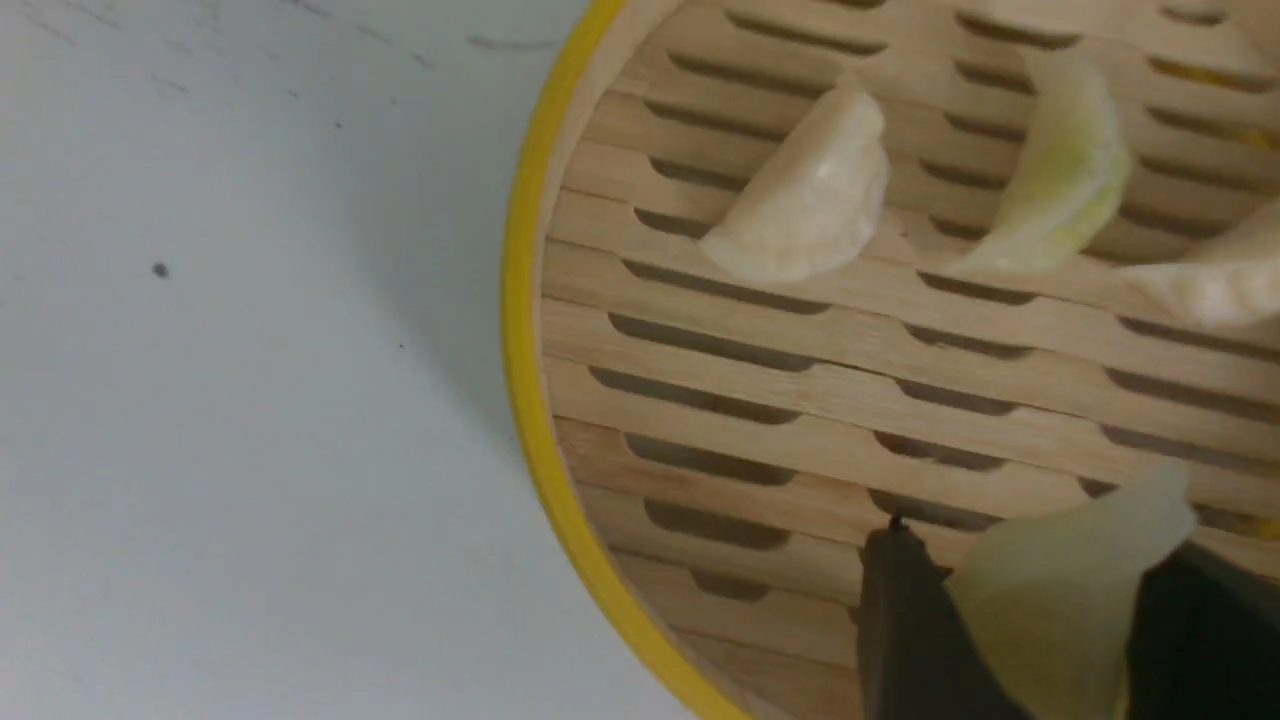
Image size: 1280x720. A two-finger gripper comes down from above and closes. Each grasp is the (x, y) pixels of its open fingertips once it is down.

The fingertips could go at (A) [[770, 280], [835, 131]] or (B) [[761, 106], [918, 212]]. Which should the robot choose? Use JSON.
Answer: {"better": "B", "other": "finger_hits_object"}

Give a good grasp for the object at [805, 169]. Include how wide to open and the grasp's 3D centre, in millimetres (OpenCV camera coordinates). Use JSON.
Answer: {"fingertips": [[732, 133], [887, 265]], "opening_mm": 50, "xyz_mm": [37, -44, 221]}

